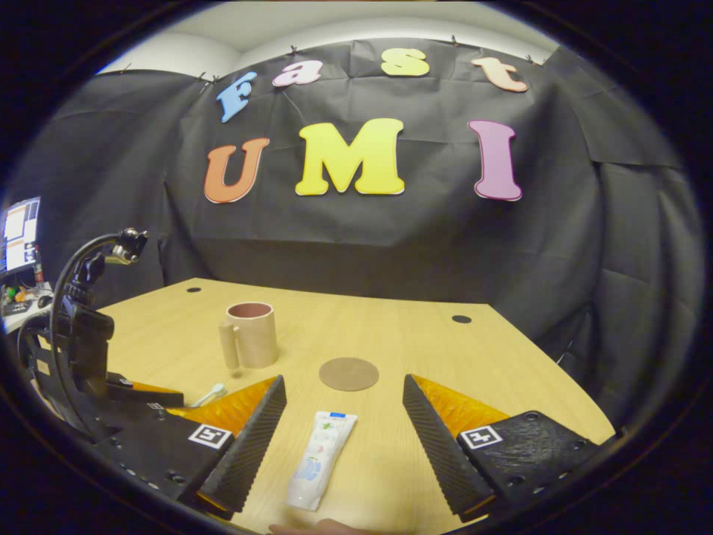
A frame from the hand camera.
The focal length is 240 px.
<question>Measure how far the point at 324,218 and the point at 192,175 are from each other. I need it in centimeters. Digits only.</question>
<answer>66.7</answer>
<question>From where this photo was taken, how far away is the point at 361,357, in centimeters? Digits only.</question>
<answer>35.6</answer>
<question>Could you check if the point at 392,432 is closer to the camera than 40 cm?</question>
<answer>Yes.</answer>
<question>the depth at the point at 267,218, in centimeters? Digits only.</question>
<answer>70.9</answer>
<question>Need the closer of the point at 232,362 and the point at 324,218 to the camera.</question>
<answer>point at 232,362</answer>
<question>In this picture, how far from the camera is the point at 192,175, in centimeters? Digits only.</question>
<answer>75.9</answer>
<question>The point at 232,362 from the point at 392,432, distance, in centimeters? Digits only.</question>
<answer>22.1</answer>
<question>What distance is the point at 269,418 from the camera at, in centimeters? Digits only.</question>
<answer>9.4</answer>
